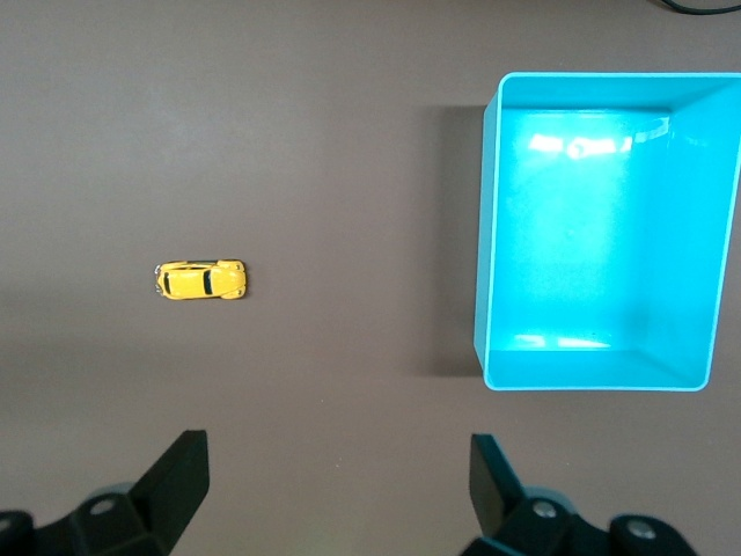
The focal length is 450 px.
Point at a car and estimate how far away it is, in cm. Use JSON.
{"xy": [181, 278], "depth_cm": 53.1}
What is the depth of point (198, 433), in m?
0.14
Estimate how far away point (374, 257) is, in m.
0.56
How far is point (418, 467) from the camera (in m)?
0.60
